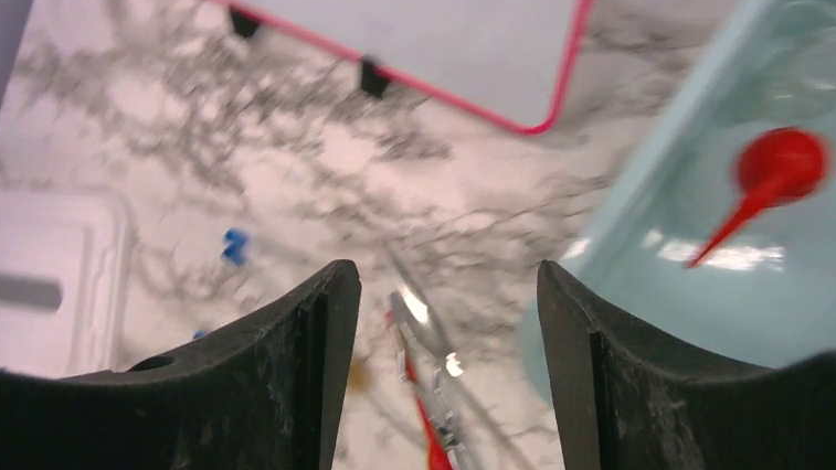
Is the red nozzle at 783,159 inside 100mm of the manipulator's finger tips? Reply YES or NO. NO
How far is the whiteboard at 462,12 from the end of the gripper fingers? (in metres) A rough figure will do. about 0.22m
